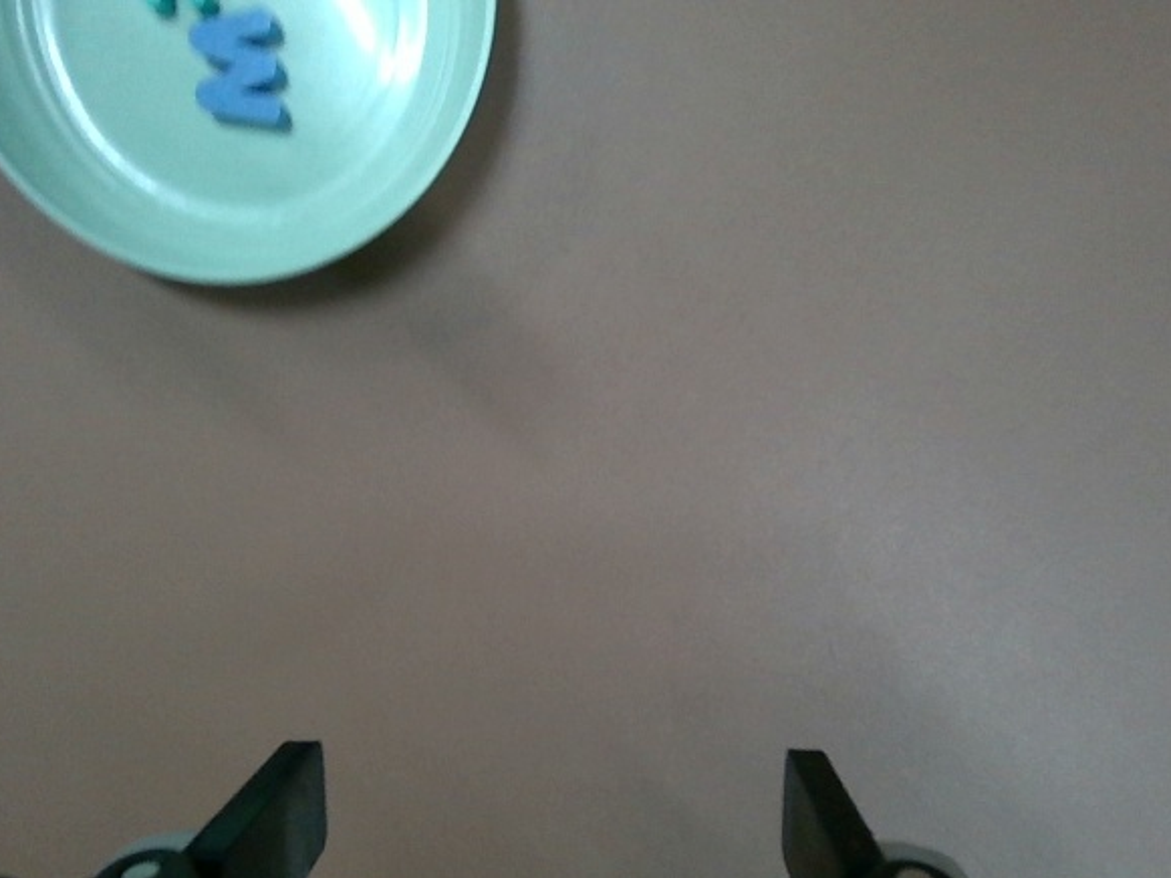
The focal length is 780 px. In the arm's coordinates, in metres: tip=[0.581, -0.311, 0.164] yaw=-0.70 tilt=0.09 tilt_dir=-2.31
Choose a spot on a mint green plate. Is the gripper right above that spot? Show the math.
Mint green plate: pixel (77, 89)
Where the gripper would land: (581, 567)
Gap right in the picture: about -0.183 m
Gap up in the picture: about 0.191 m
Picture right, in the arm's axes = (cos(yaw), sin(yaw)) = (cos(-0.70), sin(-0.70)) = (0.765, -0.644)
Picture up, in the arm's axes = (-sin(yaw), cos(yaw)) = (0.644, 0.765)
Move = gap right * picture right + gap up * picture up = -0.183 * (0.765, -0.644) + 0.191 * (0.644, 0.765) = (-0.017, 0.264) m
Goal = tip + move = (0.581, -0.311) + (-0.017, 0.264) = (0.564, -0.047) m
Distance to move = sqrt((-0.017)^2 + 0.264^2) = 0.265 m
Lined up (within 0.02 m)? 0.265 >= 0.02, so no
